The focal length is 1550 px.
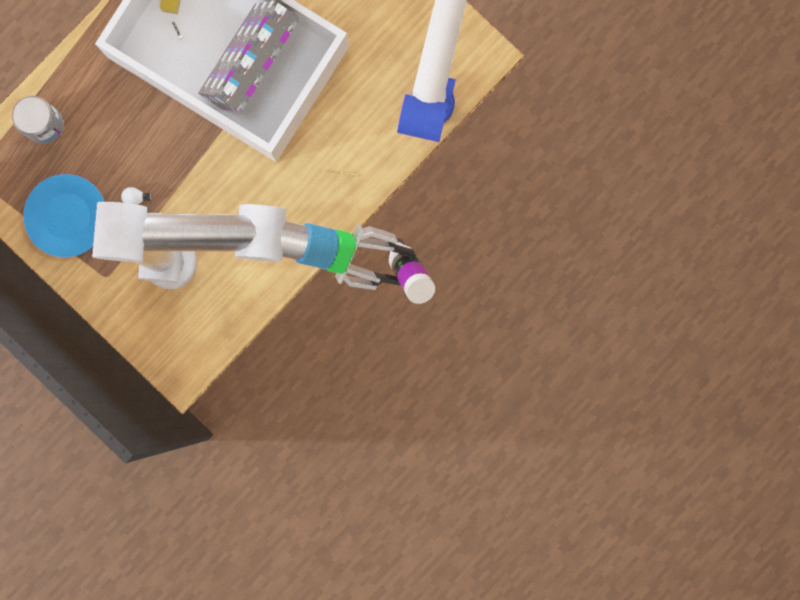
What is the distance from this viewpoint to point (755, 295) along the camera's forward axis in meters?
3.859

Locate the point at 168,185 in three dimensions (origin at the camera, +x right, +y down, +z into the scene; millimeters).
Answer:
(-439, -217, 2952)

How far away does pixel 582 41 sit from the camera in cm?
389.5

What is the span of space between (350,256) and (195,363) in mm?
561

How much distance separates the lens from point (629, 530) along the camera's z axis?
12.558 feet

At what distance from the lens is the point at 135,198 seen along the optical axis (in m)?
2.917

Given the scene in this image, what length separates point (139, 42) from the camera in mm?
2964

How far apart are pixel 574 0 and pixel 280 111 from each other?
1220 millimetres

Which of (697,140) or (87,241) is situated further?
(697,140)

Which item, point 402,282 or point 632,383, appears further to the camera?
point 632,383

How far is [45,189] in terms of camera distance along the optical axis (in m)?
2.939

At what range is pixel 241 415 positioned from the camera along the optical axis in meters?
3.846

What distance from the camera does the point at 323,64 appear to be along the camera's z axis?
284.2 centimetres

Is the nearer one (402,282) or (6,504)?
(402,282)

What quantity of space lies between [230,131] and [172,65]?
183 mm

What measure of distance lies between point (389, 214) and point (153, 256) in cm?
138.5

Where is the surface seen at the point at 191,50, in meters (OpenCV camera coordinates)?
(-0.397, -0.475, 2.963)
